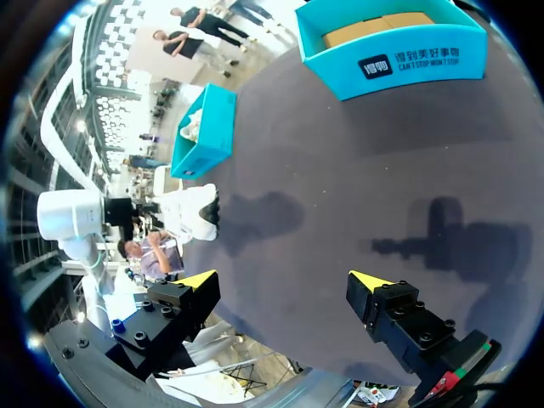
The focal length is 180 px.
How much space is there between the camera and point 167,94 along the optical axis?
458.1 cm

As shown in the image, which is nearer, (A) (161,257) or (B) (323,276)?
(B) (323,276)

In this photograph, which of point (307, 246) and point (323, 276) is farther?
point (307, 246)

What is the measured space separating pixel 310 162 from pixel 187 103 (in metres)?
5.378

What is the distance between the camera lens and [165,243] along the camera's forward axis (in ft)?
5.175

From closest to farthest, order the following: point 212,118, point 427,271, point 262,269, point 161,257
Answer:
point 427,271
point 262,269
point 212,118
point 161,257

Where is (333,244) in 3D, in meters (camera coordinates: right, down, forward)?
(0.097, 0.069, 0.336)

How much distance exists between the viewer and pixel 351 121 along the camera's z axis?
315mm

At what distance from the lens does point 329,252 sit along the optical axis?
34.1cm

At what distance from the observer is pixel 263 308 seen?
0.460m

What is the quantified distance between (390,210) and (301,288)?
0.255m

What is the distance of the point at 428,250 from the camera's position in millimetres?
215

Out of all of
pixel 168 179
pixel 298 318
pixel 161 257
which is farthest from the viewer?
pixel 168 179

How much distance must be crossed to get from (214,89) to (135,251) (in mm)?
1723

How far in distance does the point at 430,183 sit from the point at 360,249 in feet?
0.568

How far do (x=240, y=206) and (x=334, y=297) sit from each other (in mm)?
371

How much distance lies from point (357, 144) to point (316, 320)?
0.383 meters

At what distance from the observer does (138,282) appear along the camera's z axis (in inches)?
122.17

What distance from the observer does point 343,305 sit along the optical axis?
12.13 inches

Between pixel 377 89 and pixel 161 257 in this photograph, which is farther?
pixel 161 257

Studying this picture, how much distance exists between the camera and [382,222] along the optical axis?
276 millimetres

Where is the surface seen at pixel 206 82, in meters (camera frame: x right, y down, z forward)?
(-1.895, -3.080, 3.264)

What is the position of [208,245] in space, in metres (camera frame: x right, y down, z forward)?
(-0.312, 0.151, 0.688)
